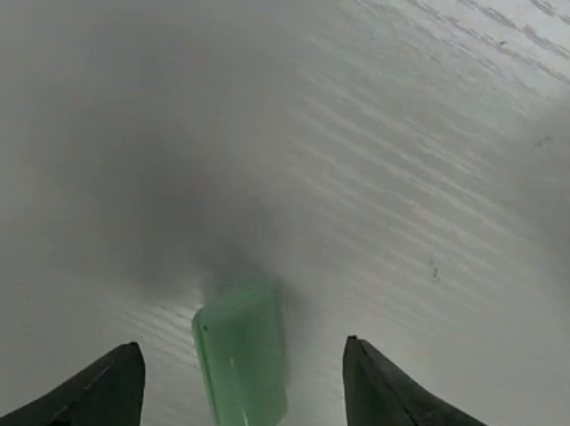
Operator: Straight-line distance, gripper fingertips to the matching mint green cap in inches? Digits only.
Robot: 0.4
